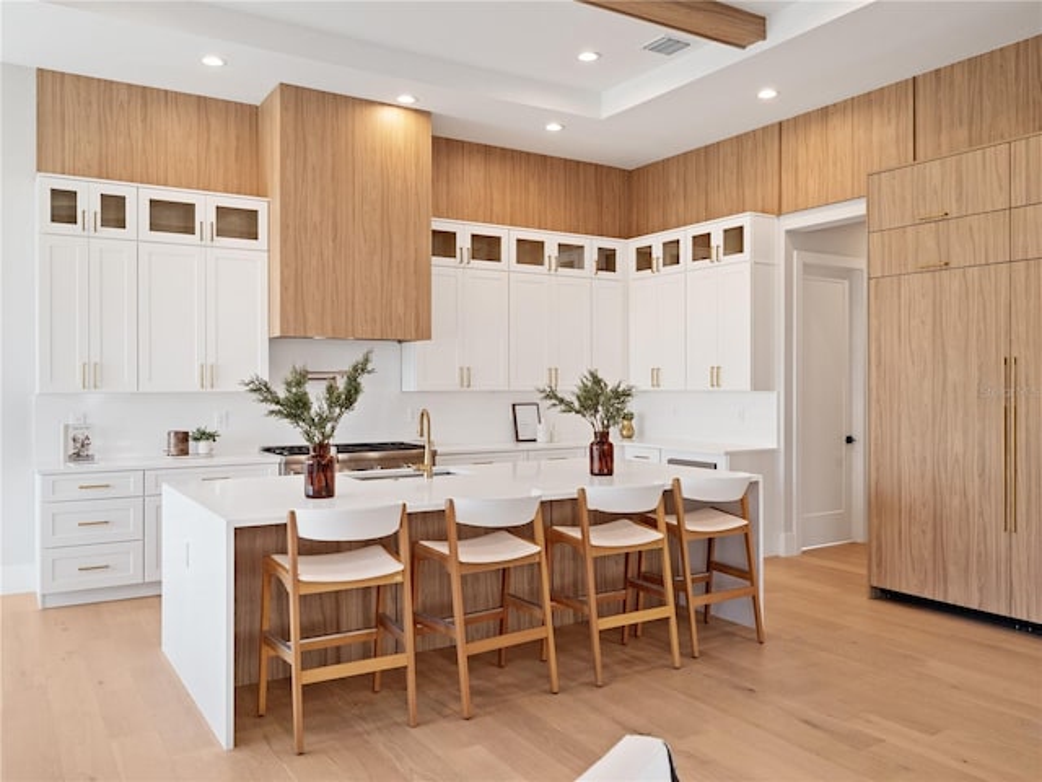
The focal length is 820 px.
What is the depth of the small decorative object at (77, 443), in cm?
520.3
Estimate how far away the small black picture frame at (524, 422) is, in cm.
703.1
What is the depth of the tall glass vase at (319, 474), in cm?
349.0
